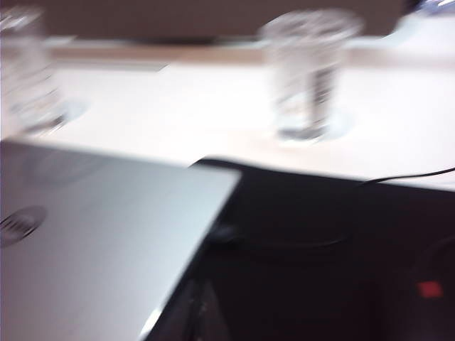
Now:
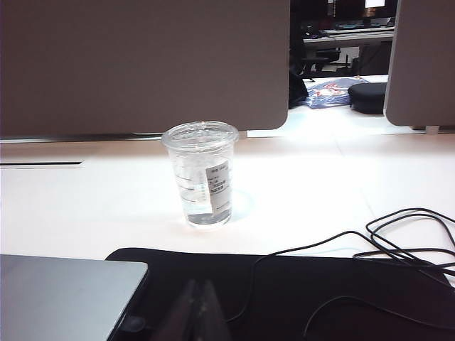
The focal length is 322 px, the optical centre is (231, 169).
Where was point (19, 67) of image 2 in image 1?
out of view
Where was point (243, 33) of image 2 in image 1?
out of view
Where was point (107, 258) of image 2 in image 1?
[191, 167]
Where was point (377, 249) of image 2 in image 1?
out of view
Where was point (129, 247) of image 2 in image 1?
[212, 159]
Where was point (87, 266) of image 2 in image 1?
[174, 170]
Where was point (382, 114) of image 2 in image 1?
out of view
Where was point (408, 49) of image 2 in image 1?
out of view
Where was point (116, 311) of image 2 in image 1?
[207, 217]
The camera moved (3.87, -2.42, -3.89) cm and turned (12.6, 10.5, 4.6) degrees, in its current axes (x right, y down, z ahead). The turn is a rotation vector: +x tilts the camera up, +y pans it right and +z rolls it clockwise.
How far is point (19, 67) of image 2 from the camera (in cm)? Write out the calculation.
Match in image 1: out of view, so can't triangulate
Estimated depth ≈ 71.0 cm
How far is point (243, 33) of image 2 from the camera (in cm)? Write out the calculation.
Match in image 1: out of view, so can't triangulate
Estimated depth ≈ 63.3 cm
